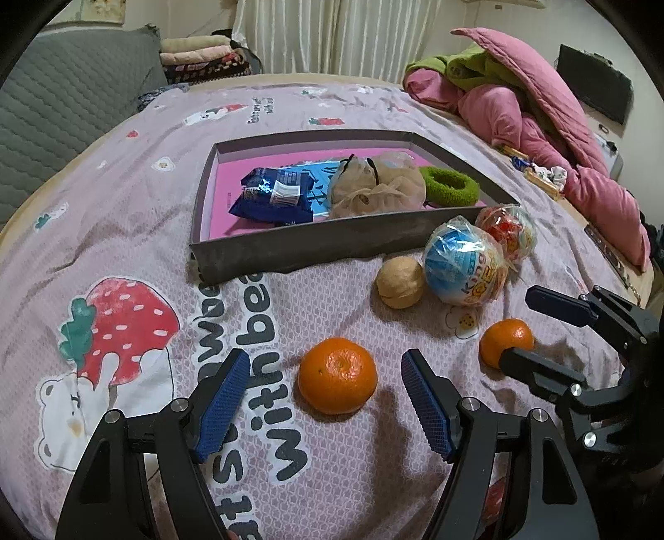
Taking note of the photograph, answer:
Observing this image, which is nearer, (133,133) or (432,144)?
(432,144)

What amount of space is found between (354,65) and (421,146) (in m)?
2.654

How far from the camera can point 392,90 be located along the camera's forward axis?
0.733 m

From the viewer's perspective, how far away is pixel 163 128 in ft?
1.263

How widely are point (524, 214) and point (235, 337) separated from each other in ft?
0.776

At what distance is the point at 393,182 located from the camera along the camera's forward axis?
18.0 cm

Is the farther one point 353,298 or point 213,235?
point 213,235

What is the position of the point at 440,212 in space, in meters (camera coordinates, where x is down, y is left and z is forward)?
(-0.055, -0.084, 0.175)

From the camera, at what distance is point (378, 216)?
161 mm

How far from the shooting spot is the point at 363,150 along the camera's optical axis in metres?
0.328

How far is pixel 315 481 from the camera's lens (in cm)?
9.3

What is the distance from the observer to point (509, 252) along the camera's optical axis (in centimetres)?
16.3

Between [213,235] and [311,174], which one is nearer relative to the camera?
[213,235]

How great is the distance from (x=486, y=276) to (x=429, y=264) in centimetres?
3.7

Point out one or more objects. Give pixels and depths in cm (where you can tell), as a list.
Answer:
- grey tray [290,245]: 15.7 cm
- walnut [399,282]: 14.8 cm
- beige mesh pouch [375,187]
- blue snack packet [274,197]: 18.2 cm
- green hair ring [448,187]

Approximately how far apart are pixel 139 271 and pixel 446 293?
21.6 centimetres

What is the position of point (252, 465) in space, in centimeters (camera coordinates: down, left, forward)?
(8.3, 3.5, 9.4)

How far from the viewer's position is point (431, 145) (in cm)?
31.5
